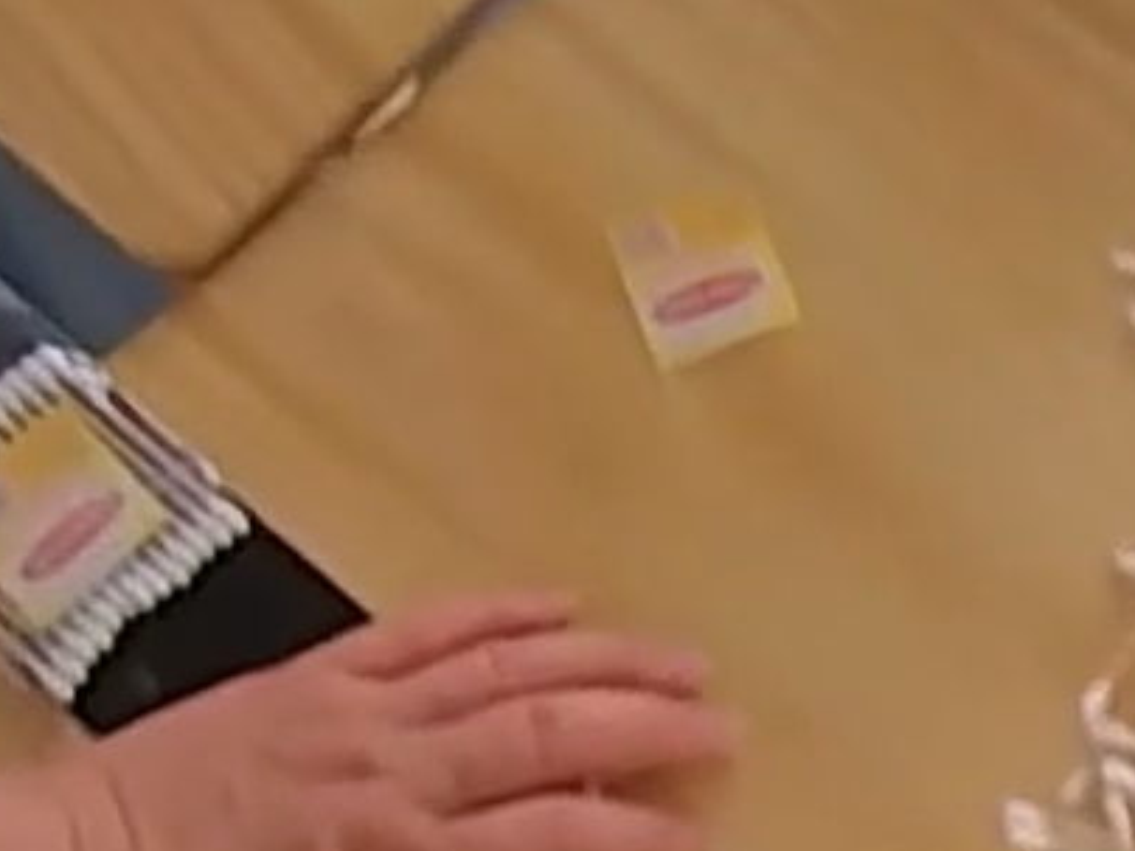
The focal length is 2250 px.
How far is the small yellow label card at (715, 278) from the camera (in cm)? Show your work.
Opposite edges: (656, 209), (714, 360)
Physical span ≈ 4.1 cm
Span in the image = sqrt((714 - 656)^2 + (360 - 209)^2) = 162 px
Distance = focal length * physical span / span in the image = 2250 * 4.1 / 162 = 56.9 cm
